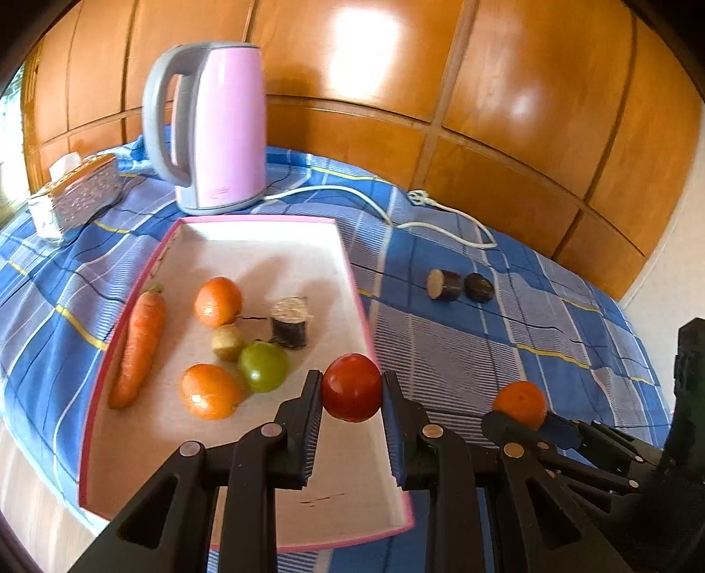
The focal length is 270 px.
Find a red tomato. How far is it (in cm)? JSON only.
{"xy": [351, 388], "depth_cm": 10.4}
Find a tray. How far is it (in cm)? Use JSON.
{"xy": [260, 229], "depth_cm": 27.9}
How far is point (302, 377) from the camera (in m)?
0.183
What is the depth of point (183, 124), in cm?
21.5
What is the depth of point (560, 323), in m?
0.322
